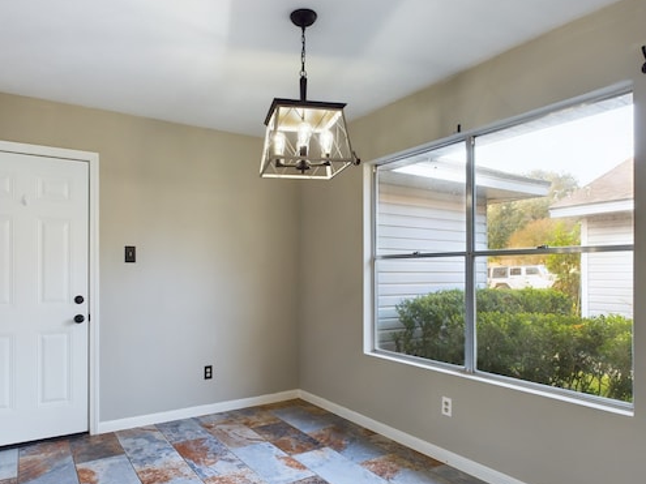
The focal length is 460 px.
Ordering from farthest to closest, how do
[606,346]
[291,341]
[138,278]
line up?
[291,341], [138,278], [606,346]

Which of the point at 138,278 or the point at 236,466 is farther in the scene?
the point at 138,278

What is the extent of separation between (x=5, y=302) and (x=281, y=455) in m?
2.14

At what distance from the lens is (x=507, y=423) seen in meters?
2.58

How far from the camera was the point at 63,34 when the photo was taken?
235cm

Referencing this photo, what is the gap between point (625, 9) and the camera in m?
2.23

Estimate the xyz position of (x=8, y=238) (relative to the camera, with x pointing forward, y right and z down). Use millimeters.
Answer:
(3019, -2150, -27)

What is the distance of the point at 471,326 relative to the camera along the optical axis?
2.90 metres

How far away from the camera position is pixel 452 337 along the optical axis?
9.98 ft

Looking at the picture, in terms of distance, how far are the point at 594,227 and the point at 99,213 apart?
314 cm

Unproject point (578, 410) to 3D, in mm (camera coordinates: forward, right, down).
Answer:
(2275, 1220, 810)

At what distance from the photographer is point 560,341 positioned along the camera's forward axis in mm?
2463

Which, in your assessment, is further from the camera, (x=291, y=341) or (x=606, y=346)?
(x=291, y=341)

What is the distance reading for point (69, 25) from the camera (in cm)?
226

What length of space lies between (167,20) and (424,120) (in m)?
1.73

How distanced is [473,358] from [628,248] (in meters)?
1.06

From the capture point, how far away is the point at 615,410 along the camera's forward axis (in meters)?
2.18

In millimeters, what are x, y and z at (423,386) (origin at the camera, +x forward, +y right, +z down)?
(3079, 659, 963)

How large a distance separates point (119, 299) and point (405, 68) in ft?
8.46

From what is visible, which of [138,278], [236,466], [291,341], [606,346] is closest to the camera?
[606,346]

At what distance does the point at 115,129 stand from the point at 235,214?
1.16 m

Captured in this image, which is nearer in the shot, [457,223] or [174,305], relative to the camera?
[457,223]

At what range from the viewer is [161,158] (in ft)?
11.9
